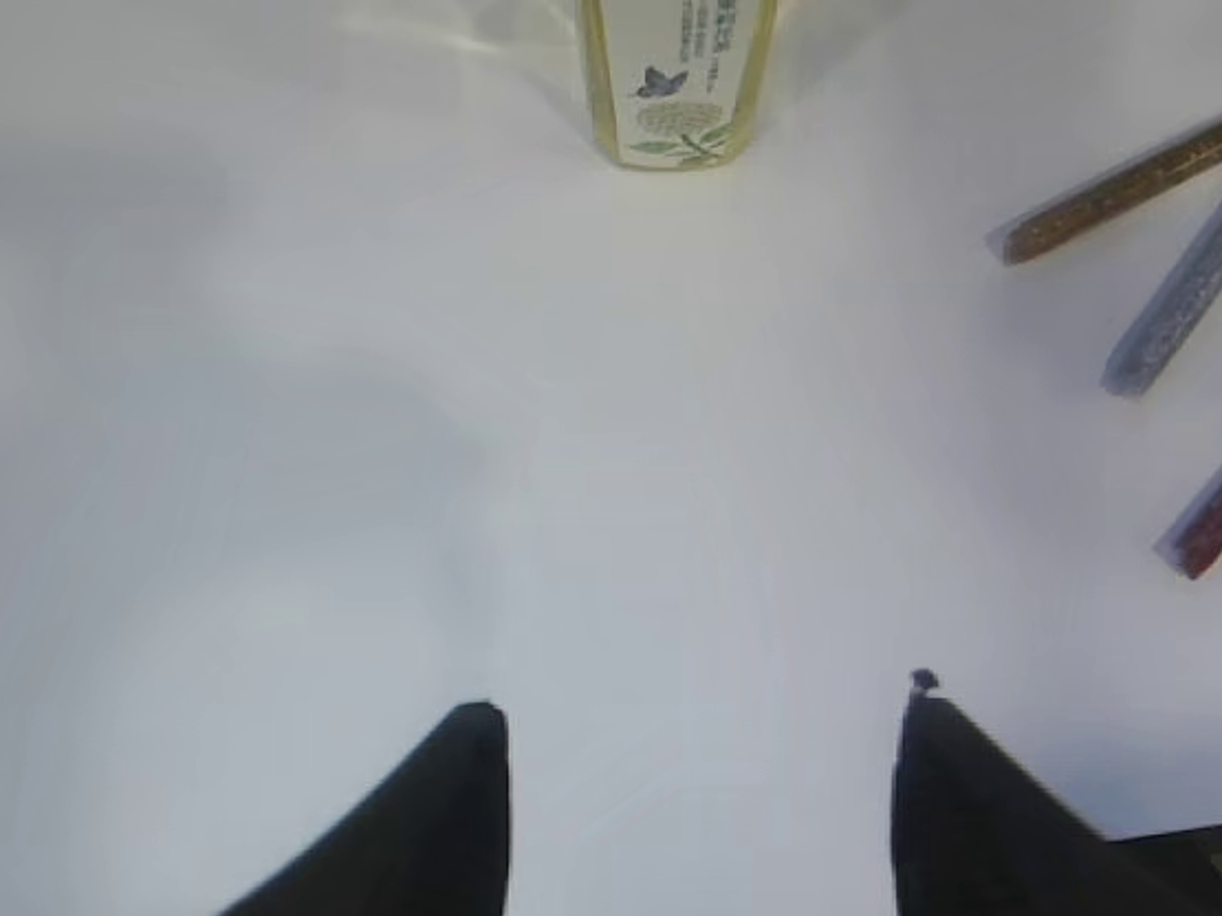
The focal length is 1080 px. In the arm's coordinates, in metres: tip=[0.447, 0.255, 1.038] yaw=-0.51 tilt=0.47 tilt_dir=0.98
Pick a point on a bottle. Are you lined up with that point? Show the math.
Bottle: pixel (674, 67)
Going straight down, the gripper lands at: (661, 659)
Gap right in the picture ≈ 0.000 m
Gap up in the picture ≈ 0.180 m
Picture right, in the arm's axes = (cos(yaw), sin(yaw)) = (cos(-0.51), sin(-0.51)) = (0.873, -0.488)
Picture up, in the arm's axes = (-sin(yaw), cos(yaw)) = (0.488, 0.873)
Move = gap right · picture right + gap up · picture up = 0.000 · (0.873, -0.488) + 0.180 · (0.488, 0.873) = (0.088, 0.157) m
New position = tip + move = (0.447, 0.255) + (0.088, 0.157) = (0.535, 0.412) m
Distance to move = √(0.088² + 0.157²) = 0.180 m
Lined up (within 0.02 m)? 0.180 ≥ 0.02, so no
